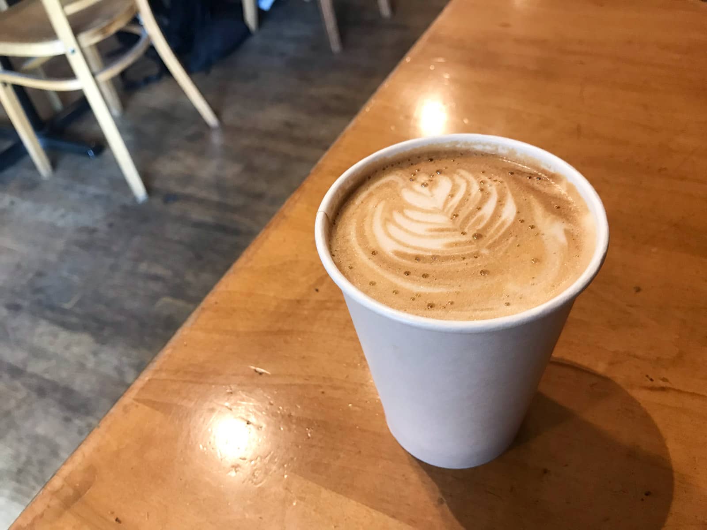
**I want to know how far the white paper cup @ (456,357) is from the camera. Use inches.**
About 9.0 inches.

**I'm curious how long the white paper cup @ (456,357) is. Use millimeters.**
Estimated 109 millimeters.

